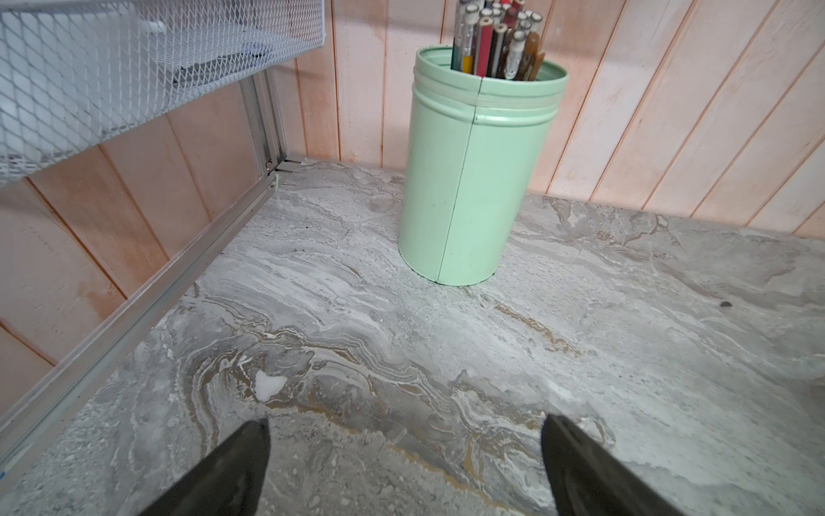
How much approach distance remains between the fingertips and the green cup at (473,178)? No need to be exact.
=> Looks like 5 inches.
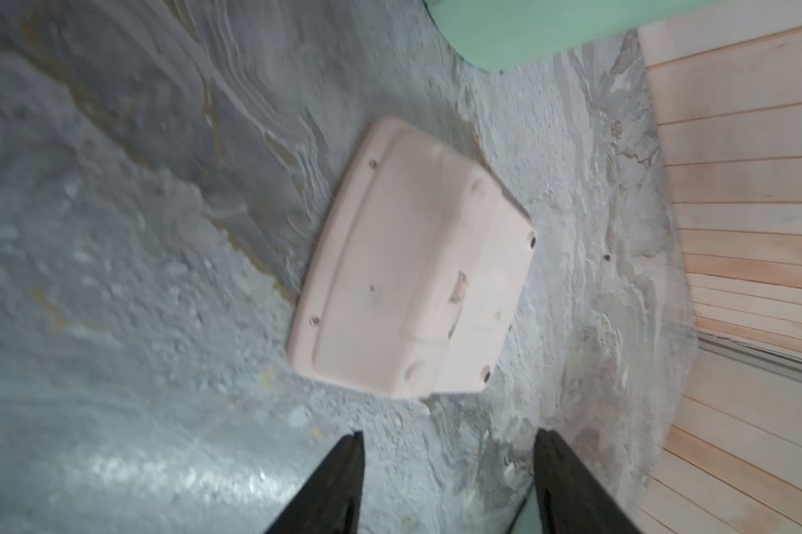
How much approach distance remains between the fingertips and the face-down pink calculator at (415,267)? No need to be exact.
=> Looks like 3 inches.
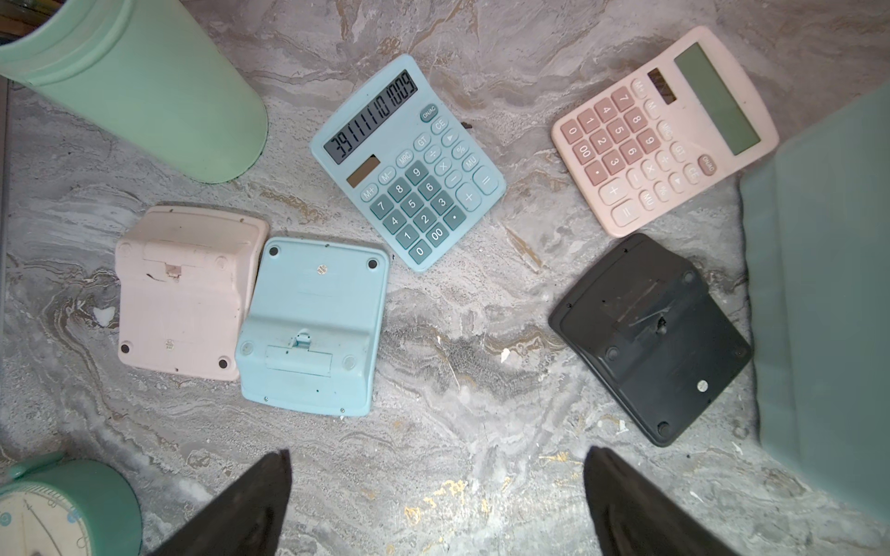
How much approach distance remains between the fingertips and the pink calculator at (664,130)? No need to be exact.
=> Looks like 9 inches.
